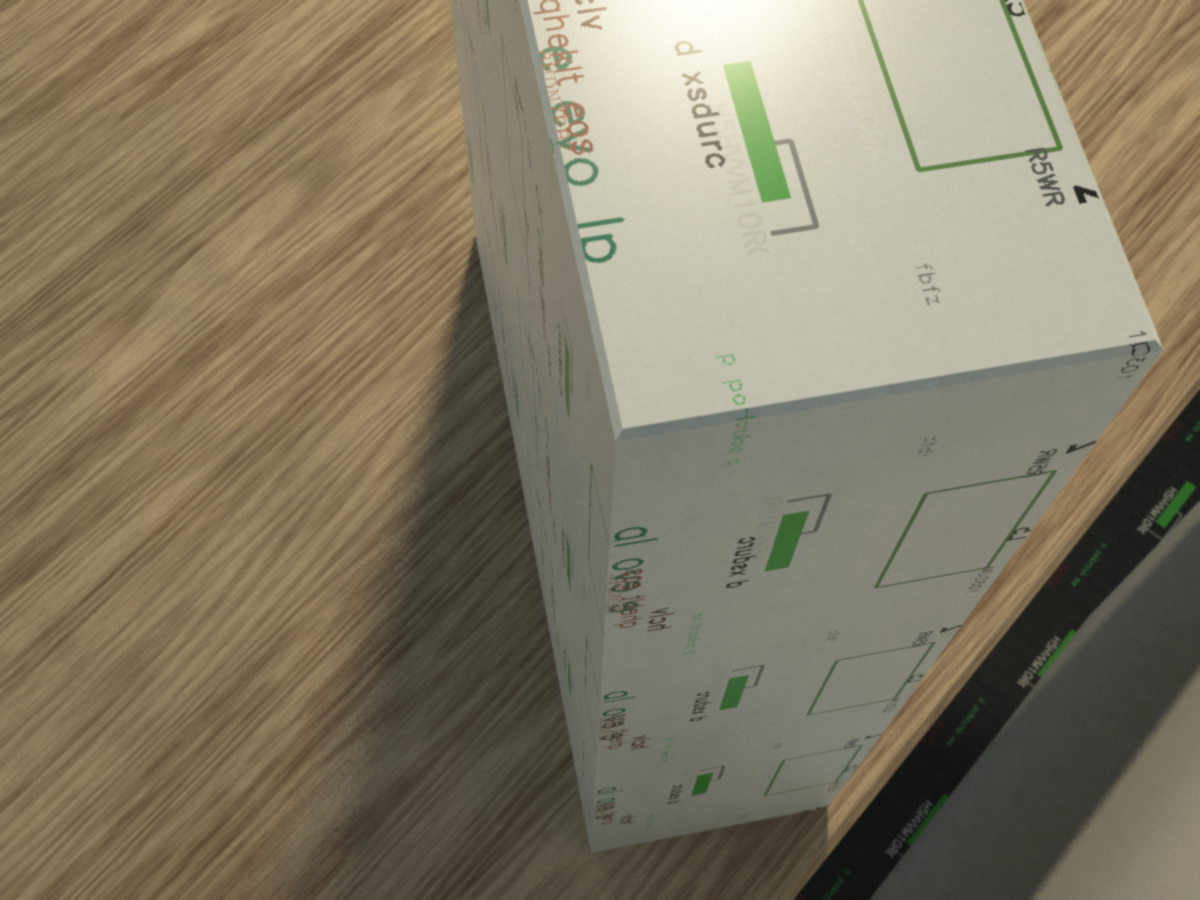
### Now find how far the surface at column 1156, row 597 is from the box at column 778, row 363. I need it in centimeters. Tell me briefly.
It's about 70.0 centimeters.

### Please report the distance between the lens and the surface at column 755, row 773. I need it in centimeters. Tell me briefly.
That's 28.4 centimeters.

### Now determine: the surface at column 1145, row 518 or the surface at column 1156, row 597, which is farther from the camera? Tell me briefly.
My answer is the surface at column 1145, row 518.

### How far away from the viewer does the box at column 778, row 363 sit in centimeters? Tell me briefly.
Roughly 14.1 centimeters from the viewpoint.

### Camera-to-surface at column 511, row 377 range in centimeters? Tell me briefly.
About 32.5 centimeters from the camera.

